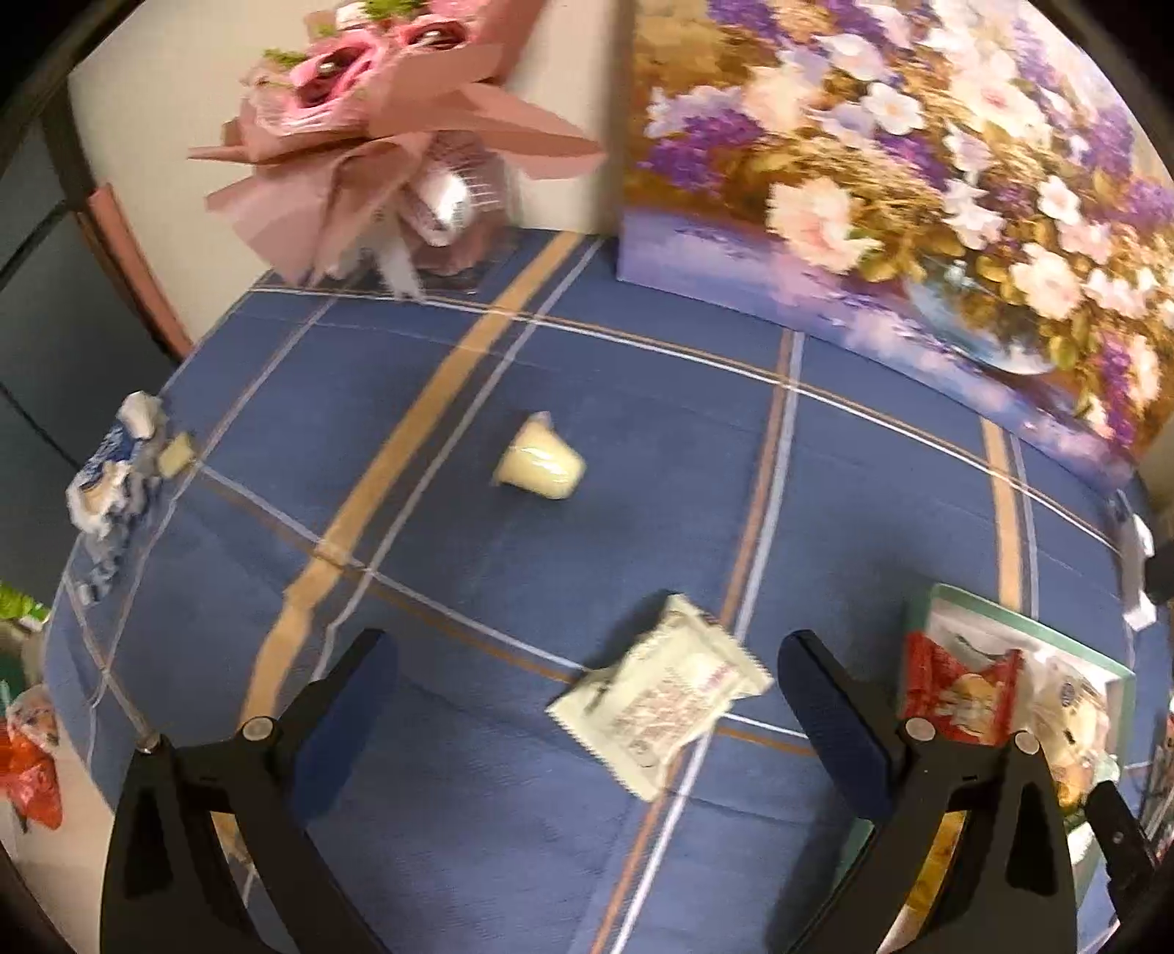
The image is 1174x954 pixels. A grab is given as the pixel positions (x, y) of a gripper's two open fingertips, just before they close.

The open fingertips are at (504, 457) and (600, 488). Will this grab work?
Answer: Yes

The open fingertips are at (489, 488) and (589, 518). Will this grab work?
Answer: No

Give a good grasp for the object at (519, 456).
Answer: [[486, 488], [597, 465]]

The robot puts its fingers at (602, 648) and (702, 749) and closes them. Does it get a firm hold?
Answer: Yes

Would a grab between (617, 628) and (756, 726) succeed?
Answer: Yes

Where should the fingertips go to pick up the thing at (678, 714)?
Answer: [[611, 639], [715, 744]]

